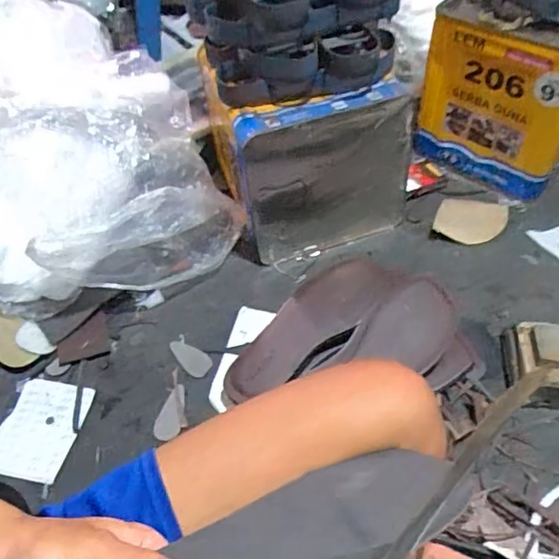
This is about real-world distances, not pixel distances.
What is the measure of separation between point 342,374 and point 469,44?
0.58m

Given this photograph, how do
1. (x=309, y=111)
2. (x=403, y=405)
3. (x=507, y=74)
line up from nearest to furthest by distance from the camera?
(x=403, y=405) < (x=309, y=111) < (x=507, y=74)

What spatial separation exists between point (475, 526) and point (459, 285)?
33.3cm

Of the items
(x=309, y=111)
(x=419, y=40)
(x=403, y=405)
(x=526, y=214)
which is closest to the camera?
(x=403, y=405)

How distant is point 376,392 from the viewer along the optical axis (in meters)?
0.42

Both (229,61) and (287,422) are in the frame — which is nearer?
(287,422)

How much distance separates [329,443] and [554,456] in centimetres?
34.9

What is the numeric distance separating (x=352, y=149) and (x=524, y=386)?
549mm

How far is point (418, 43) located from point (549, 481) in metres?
0.79

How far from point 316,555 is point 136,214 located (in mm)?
505

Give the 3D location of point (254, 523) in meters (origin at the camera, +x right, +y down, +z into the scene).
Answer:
(-0.015, 0.148, 0.336)

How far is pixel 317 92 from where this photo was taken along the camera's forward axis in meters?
0.71

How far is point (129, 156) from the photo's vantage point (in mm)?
730

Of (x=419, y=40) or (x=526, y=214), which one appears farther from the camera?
(x=419, y=40)

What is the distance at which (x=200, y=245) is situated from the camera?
2.794 feet

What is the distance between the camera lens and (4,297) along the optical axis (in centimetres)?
76.8

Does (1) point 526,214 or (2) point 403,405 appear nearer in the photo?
(2) point 403,405

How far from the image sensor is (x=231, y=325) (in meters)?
0.78

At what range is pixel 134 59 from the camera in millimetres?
913

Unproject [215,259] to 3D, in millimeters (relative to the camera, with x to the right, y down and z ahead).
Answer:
(-98, -31, 838)

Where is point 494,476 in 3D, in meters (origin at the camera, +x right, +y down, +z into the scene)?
(0.237, 0.217, 0.609)

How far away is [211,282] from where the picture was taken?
81.1cm

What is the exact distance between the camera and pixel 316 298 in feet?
2.32
